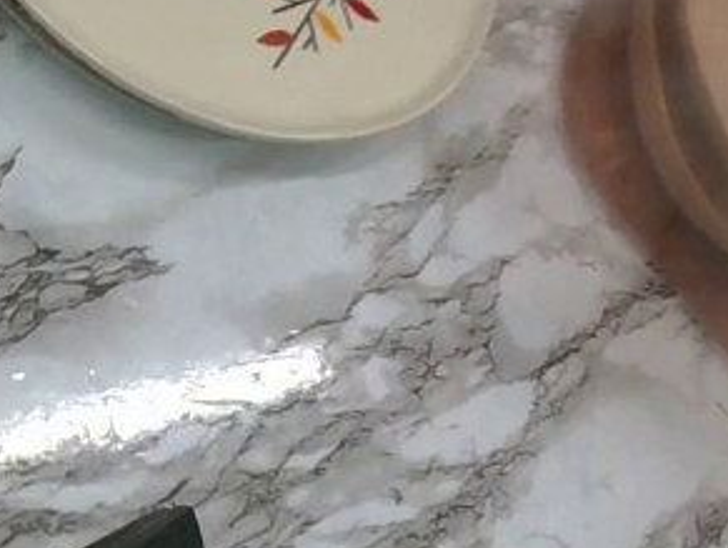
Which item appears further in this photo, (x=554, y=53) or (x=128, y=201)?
(x=554, y=53)

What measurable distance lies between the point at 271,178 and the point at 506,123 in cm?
12.4

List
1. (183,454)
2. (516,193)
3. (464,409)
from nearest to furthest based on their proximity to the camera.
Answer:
(183,454) < (464,409) < (516,193)

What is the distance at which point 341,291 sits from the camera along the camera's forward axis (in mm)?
385

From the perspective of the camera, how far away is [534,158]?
454 millimetres

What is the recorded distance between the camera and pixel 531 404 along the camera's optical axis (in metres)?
0.417

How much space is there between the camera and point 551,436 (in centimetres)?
41.8

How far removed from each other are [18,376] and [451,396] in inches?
6.40

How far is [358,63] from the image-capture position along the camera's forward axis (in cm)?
37.2

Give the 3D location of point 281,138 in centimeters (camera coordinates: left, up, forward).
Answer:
(2.6, 4.4, 34.5)

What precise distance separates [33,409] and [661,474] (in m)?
0.279

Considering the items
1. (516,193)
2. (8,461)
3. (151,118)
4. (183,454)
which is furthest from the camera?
(516,193)

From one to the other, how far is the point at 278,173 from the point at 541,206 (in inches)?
5.09

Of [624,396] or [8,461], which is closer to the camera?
[8,461]

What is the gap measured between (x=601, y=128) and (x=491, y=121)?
67 mm

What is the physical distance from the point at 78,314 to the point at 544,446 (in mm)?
196

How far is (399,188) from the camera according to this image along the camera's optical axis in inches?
16.21

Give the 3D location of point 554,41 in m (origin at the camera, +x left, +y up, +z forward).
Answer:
(-0.092, 0.111, 0.480)

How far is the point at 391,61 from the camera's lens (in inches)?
14.93

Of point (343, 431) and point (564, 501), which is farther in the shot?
point (564, 501)

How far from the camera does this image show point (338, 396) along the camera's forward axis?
14.67 inches

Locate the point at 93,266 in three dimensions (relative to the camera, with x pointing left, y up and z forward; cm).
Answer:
(8.7, 0.1, 34.1)

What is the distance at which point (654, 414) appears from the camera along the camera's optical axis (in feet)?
1.486
